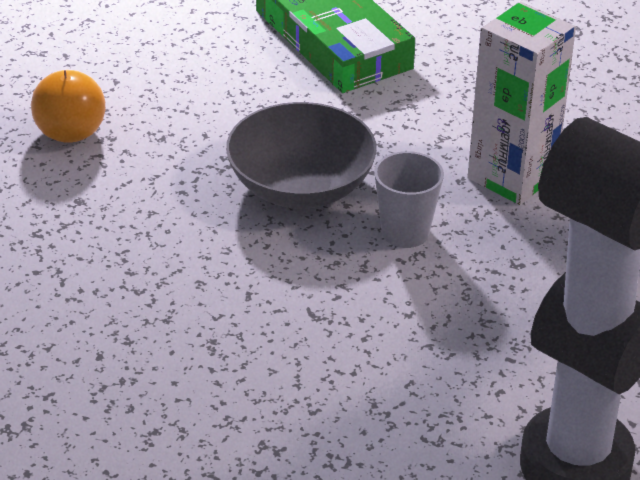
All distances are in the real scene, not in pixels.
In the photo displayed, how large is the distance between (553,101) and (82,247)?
0.517 metres

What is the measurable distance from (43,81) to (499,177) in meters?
0.512

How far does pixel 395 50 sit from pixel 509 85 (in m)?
0.268

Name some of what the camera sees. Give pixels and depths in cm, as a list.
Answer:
- bowl (301, 153): 195.0 cm
- cup (407, 196): 178.3 cm

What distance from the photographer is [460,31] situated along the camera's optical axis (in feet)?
7.065

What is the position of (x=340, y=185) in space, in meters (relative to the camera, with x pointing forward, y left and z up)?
(1.835, -0.021, 0.057)

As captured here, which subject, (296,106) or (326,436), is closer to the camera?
(326,436)

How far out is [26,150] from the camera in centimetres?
195.9

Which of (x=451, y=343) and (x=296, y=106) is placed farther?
(x=296, y=106)

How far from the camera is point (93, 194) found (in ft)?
6.237

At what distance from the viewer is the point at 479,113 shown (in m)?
1.868

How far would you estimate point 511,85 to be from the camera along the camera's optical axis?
1.815 meters

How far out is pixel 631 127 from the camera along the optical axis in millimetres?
2008

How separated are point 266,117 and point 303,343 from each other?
32.1 centimetres

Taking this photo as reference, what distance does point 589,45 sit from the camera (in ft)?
7.002

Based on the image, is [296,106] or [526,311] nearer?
[526,311]

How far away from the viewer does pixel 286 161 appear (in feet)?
6.373

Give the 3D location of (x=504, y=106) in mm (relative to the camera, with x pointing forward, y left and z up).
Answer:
(1837, -193, 140)
